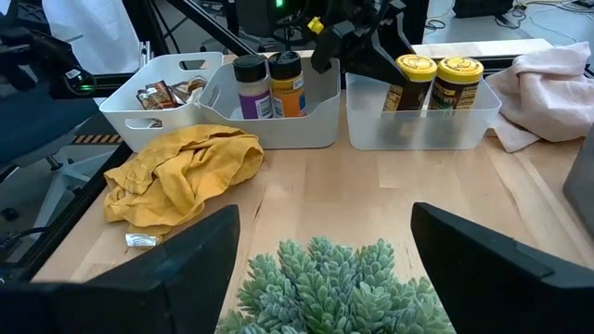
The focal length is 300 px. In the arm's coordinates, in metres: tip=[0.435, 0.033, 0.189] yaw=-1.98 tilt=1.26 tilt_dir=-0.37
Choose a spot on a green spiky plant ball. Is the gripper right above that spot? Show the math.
Green spiky plant ball: pixel (332, 292)
Going straight down, the gripper lands at: (329, 294)
Error right in the image ≈ 0.002 m
Error up in the image ≈ 0.002 m
Image right, in the arm's axes = (cos(yaw), sin(yaw)) = (cos(-1.98), sin(-1.98)) = (-0.398, -0.917)
Image up, in the arm's axes = (-sin(yaw), cos(yaw)) = (0.917, -0.398)
Move = error right × image right + error up × image up = 0.002 × (-0.398, -0.917) + 0.002 × (0.917, -0.398) = (0.001, -0.003) m
Goal = tip + move = (0.435, 0.033) + (0.001, -0.003) = (0.436, 0.030) m
Distance to move = √(0.001² + (-0.003)²) = 0.003 m
Lined up (within 0.02 m)? 0.003 < 0.02, so yes
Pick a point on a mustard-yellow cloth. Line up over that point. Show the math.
Mustard-yellow cloth: pixel (202, 158)
Going straight down, the gripper lands at: (329, 294)
Error right in the image ≈ -0.139 m
Error up in the image ≈ 0.222 m
Image right, in the arm's axes = (cos(yaw), sin(yaw)) = (cos(-1.98), sin(-1.98)) = (-0.398, -0.917)
Image up, in the arm's axes = (-sin(yaw), cos(yaw)) = (0.917, -0.398)
Move = error right × image right + error up × image up = -0.139 × (-0.398, -0.917) + 0.222 × (0.917, -0.398) = (0.259, 0.039) m
Goal = tip + move = (0.435, 0.033) + (0.259, 0.039) = (0.694, 0.072) m
Distance to move = √(0.259² + 0.039²) = 0.262 m
Lined up to begin with (within 0.02 m)? 0.262 ≥ 0.02, so no
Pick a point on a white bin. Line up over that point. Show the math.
White bin: pixel (419, 129)
Going straight down, the gripper lands at: (329, 294)
Error right in the image ≈ 0.134 m
Error up in the image ≈ 0.257 m
Image right, in the arm's axes = (cos(yaw), sin(yaw)) = (cos(-1.98), sin(-1.98)) = (-0.398, -0.917)
Image up, in the arm's axes = (-sin(yaw), cos(yaw)) = (0.917, -0.398)
Move = error right × image right + error up × image up = 0.134 × (-0.398, -0.917) + 0.257 × (0.917, -0.398) = (0.182, -0.225) m
Goal = tip + move = (0.435, 0.033) + (0.182, -0.225) = (0.617, -0.192) m
Distance to move = √(0.182² + (-0.225)²) = 0.289 m
Lined up to begin with (within 0.02 m)? 0.289 ≥ 0.02, so no
